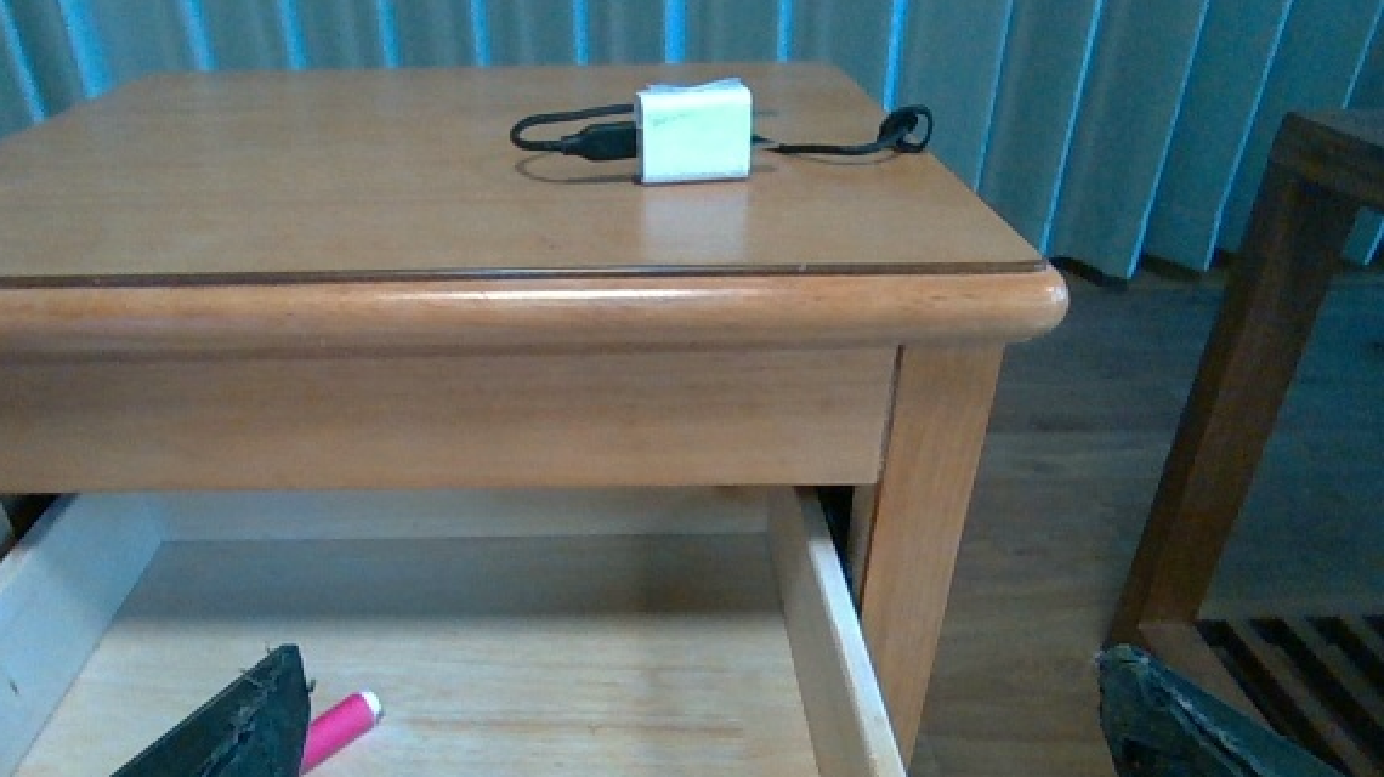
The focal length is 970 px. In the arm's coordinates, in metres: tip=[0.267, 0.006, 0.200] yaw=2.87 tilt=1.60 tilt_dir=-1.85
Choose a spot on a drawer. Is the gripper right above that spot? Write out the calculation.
Drawer: pixel (826, 666)
Going straight down, the gripper lands: below the image
Gap right in the image ~ 0.069 m
Gap up in the image ~ 0.209 m
Image right, in the arm's axes = (cos(yaw), sin(yaw)) = (cos(2.87), sin(2.87)) = (-0.963, 0.268)
Image up, in the arm's axes = (-sin(yaw), cos(yaw)) = (-0.268, -0.963)
Move = gap right * image right + gap up * image up = 0.069 * (-0.963, 0.268) + 0.209 * (-0.268, -0.963) = (-0.122, -0.183) m
Goal = tip + move = (0.267, 0.006) + (-0.122, -0.183) = (0.145, -0.177) m
Length of the move = sqrt((-0.122)**2 + (-0.183)**2) = 0.220 m
Lined up (within 0.02 m)? 0.220 >= 0.02, so no
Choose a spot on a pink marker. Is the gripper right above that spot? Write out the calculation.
Pink marker: pixel (336, 727)
Going straight down, the gripper lands: below the image
Gap right in the image ~ -0.129 m
Gap up in the image ~ 0.226 m
Image right, in the arm's axes = (cos(yaw), sin(yaw)) = (cos(2.87), sin(2.87)) = (-0.963, 0.268)
Image up, in the arm's axes = (-sin(yaw), cos(yaw)) = (-0.268, -0.963)
Move = gap right * image right + gap up * image up = -0.129 * (-0.963, 0.268) + 0.226 * (-0.268, -0.963) = (0.064, -0.252) m
Goal = tip + move = (0.267, 0.006) + (0.064, -0.252) = (0.331, -0.246) m
Length of the move = sqrt(0.064**2 + (-0.252)**2) = 0.260 m
Lined up (within 0.02 m)? 0.260 >= 0.02, so no
